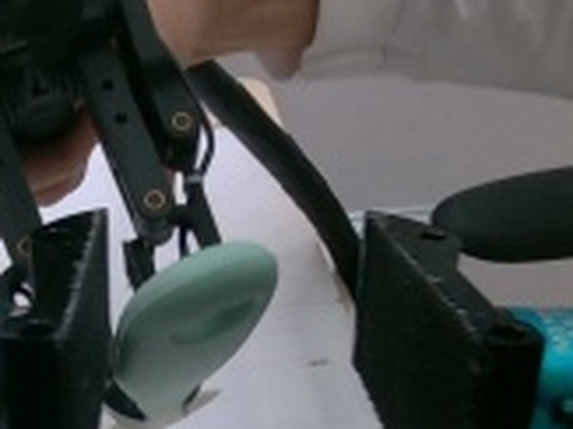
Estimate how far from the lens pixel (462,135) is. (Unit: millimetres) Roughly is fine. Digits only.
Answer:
1718
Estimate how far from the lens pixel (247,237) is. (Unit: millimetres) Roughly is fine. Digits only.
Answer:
492
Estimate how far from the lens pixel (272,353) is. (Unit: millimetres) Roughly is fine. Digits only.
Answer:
414
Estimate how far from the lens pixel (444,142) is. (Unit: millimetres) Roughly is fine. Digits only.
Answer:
1694
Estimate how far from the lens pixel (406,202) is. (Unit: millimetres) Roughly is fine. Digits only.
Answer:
1529
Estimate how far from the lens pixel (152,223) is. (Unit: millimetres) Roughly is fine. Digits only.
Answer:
200
